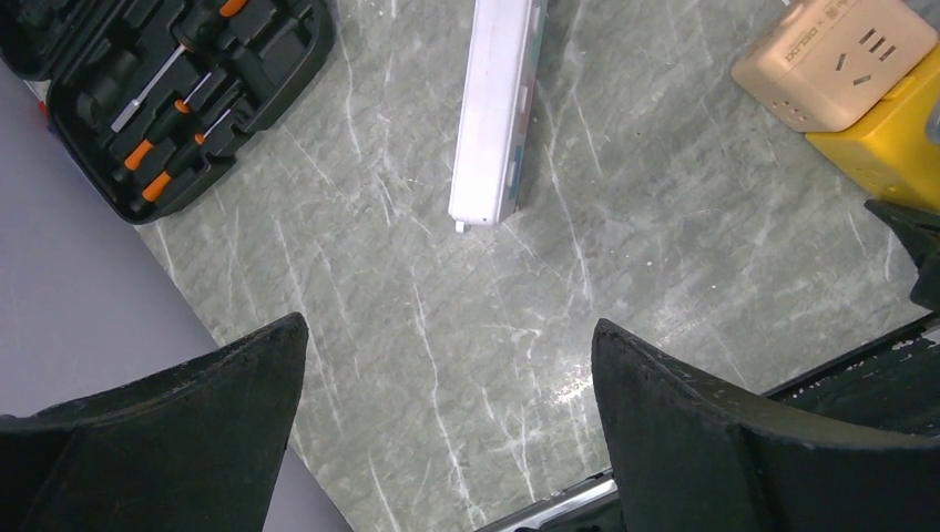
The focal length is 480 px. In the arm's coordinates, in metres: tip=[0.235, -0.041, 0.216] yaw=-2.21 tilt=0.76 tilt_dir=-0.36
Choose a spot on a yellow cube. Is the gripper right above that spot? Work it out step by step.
Yellow cube: at (882, 152)
Where the gripper would land: (536, 247)
Gap right in the picture ≈ 0.175 m
Gap up in the picture ≈ 0.061 m
Picture right, in the arm's axes = (cos(yaw), sin(yaw)) = (cos(-2.21), sin(-2.21)) = (-0.597, -0.803)
Picture up, in the arm's axes = (-sin(yaw), cos(yaw)) = (0.803, -0.597)
Move = gap right × picture right + gap up × picture up = 0.175 × (-0.597, -0.803) + 0.061 × (0.803, -0.597) = (-0.055, -0.177) m
Target = tip + move = (0.235, -0.041) + (-0.055, -0.177) = (0.180, -0.218) m
Distance to move = √((-0.055)² + (-0.177)²) = 0.185 m
Lined up (within 0.02 m)? 0.185 ≥ 0.02, so no
